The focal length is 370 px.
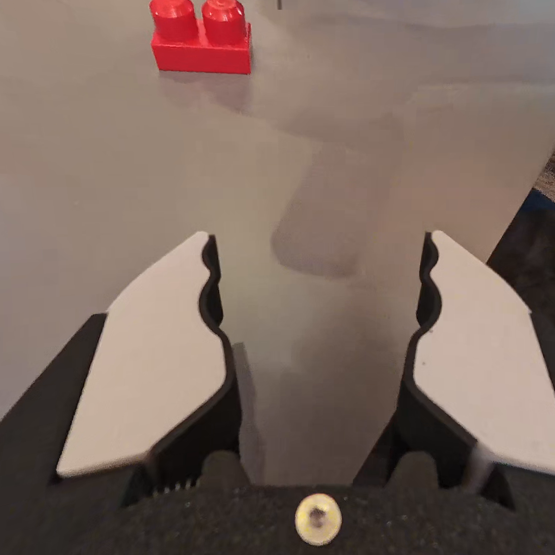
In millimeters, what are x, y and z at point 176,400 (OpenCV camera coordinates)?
(-18, 22, 73)

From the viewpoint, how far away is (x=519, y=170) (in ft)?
0.730

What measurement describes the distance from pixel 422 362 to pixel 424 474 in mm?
23

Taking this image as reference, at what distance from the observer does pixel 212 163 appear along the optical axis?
23.0 cm

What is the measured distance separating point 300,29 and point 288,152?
12.9cm

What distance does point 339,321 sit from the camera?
185 millimetres

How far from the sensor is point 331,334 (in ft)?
0.600

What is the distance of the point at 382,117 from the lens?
24.4 cm

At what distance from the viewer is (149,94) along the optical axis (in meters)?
0.255

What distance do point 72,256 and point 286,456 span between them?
145 millimetres

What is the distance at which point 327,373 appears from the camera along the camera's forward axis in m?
0.175

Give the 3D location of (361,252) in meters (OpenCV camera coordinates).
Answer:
(0.048, -0.014, 0.201)

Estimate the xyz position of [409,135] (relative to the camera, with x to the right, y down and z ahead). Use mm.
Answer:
(90, -97, 237)

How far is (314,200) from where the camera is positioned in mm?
217

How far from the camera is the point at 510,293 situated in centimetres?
8.8
